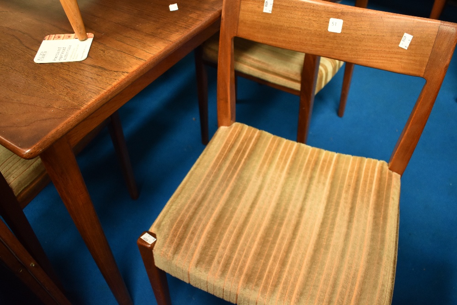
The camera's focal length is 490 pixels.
Query: What is the length of the chair seat cushion at [271, 62] at its widest or tallest, whichever is longer? In cm, please. Roughly is fine.
Result: 43 cm
